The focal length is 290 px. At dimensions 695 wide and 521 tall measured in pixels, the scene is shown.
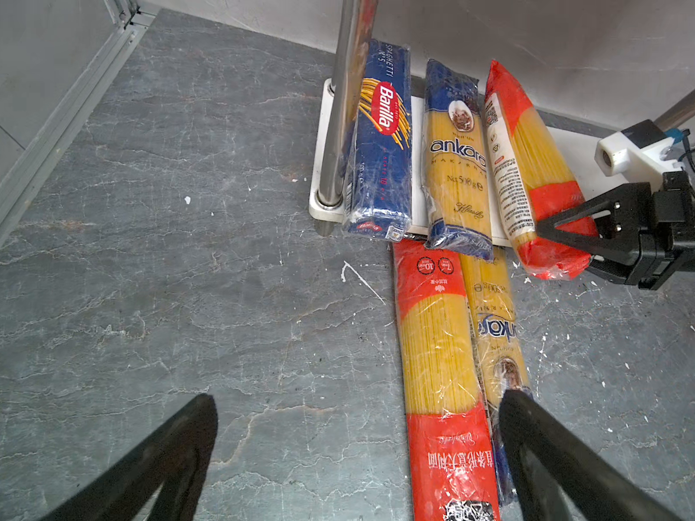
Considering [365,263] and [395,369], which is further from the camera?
[365,263]

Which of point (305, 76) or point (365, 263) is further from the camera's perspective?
point (305, 76)

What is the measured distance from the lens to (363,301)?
0.345 metres

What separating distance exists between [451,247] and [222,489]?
0.292 m

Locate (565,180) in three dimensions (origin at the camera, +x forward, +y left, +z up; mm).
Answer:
(308, -241, 83)

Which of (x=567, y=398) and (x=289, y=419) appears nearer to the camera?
(x=289, y=419)

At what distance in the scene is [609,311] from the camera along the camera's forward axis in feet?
1.296

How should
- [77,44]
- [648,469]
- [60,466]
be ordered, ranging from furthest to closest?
[77,44] > [648,469] > [60,466]

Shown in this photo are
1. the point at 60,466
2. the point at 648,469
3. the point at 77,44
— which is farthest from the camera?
the point at 77,44

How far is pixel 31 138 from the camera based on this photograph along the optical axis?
0.405 m

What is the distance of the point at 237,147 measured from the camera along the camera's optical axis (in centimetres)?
39.7

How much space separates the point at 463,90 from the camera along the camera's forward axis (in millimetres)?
383

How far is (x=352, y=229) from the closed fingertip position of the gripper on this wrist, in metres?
0.199

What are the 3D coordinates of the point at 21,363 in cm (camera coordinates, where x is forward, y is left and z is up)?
(27.6, 28.8, -8.5)

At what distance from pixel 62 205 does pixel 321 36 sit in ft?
1.483

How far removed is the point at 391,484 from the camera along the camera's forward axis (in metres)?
0.282

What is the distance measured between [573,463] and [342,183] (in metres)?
0.259

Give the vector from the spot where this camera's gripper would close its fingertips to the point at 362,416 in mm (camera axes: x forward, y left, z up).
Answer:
(204, -12, -99)

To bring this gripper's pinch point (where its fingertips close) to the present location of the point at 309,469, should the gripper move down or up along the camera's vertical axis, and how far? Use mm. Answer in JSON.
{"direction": "down", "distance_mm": 131}

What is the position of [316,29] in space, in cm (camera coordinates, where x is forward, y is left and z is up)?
(50.3, 5.4, 38.2)

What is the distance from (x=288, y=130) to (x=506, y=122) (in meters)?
0.293

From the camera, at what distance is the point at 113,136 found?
0.374m

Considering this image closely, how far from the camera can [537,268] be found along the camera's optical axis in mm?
302

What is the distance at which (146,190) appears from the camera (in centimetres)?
35.4

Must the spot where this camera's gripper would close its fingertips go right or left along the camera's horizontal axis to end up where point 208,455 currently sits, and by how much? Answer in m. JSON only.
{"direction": "left", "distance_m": 0.048}

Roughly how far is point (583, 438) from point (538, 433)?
359mm

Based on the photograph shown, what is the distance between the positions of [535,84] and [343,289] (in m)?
0.547
